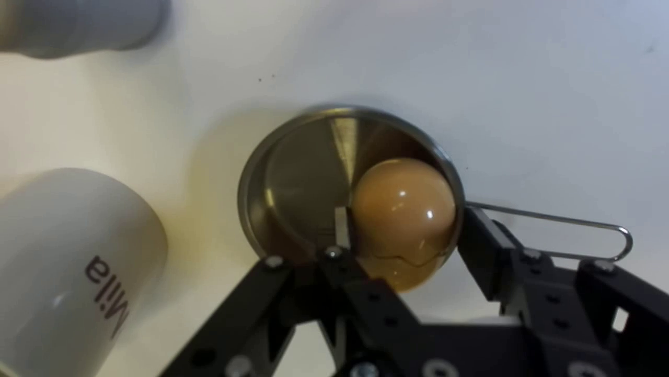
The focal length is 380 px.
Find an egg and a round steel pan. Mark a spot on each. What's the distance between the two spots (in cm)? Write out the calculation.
Egg: at (404, 197), depth ≈ 15.3 cm
Round steel pan: at (306, 183), depth ≈ 18.3 cm
Difference across the image ≈ 4.2 cm
Depth difference = 18.3 − 15.3 = 3.0 cm
Distance = √(difference across the image² + depth difference²) = √(4.2² + 3.0²) = 5.2 cm
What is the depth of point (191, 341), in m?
0.089
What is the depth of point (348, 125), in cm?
16.9
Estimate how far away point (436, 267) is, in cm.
16.5
